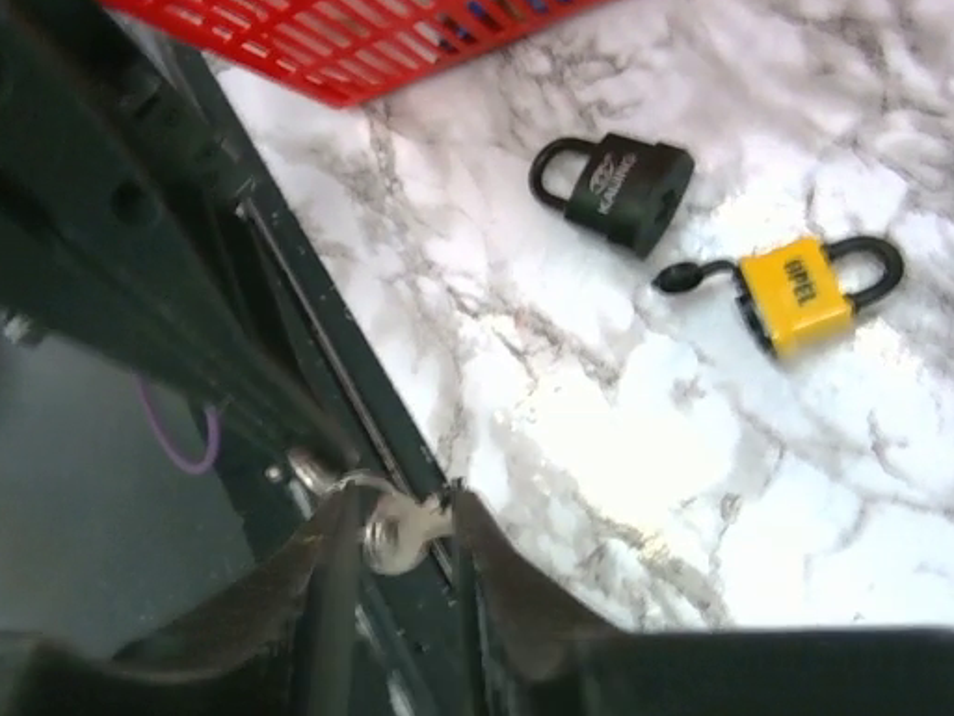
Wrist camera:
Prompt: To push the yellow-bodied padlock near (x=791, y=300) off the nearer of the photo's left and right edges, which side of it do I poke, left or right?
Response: Left

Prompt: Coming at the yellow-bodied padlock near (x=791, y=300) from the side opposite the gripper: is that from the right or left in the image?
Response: Right

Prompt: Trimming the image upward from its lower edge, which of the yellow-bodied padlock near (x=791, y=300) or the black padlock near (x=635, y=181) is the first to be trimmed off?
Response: The yellow-bodied padlock

